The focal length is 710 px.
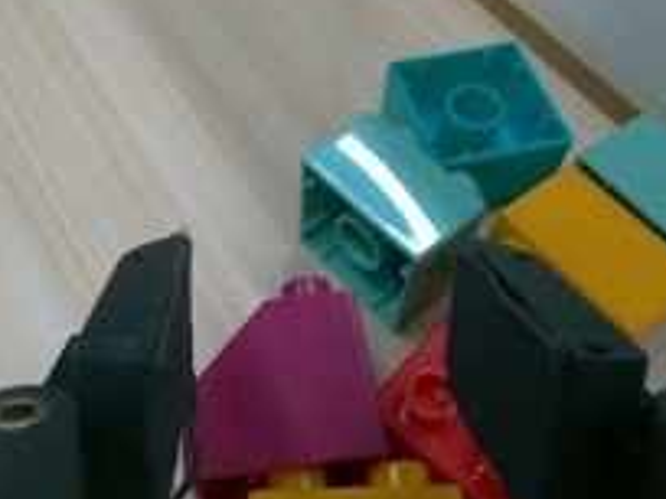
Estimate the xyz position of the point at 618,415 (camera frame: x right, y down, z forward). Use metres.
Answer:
(0.028, 0.016, 0.073)

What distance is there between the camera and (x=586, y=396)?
0.072 m

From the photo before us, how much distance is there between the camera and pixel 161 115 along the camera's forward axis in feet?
0.600

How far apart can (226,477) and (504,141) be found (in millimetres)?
100

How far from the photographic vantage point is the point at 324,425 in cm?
11.5

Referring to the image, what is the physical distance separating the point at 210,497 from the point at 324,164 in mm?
65

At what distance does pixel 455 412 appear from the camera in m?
0.124

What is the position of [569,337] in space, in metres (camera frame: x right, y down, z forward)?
(0.024, 0.009, 0.075)

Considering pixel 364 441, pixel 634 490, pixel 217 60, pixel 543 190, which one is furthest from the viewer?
pixel 217 60

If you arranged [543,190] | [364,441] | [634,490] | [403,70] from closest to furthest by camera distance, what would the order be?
1. [634,490]
2. [364,441]
3. [543,190]
4. [403,70]

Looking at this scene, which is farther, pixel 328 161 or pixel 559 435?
pixel 328 161

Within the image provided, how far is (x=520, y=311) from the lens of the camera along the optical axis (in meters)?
0.082

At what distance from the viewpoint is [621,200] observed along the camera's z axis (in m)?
0.139

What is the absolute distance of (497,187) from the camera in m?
0.161

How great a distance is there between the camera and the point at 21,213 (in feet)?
0.540

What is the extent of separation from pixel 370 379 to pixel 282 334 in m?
0.020

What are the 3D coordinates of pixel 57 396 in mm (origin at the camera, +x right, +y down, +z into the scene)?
(-27, 15, 68)

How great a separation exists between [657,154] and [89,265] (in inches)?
4.76

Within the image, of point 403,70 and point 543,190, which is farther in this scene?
point 403,70

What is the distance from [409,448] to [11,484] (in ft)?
0.254

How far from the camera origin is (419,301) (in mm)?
149

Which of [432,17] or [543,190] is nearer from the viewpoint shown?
[543,190]
